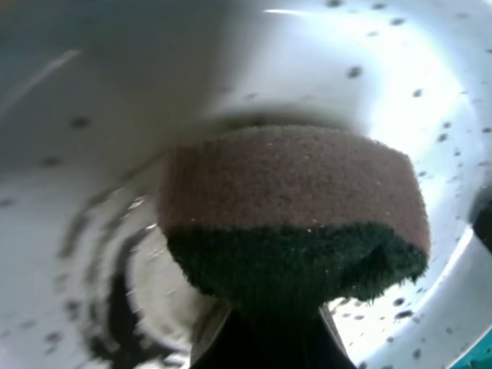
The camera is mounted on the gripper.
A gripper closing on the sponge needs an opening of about four centimetres.
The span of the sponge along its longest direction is five centimetres.
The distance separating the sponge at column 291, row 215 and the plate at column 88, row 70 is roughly five centimetres.
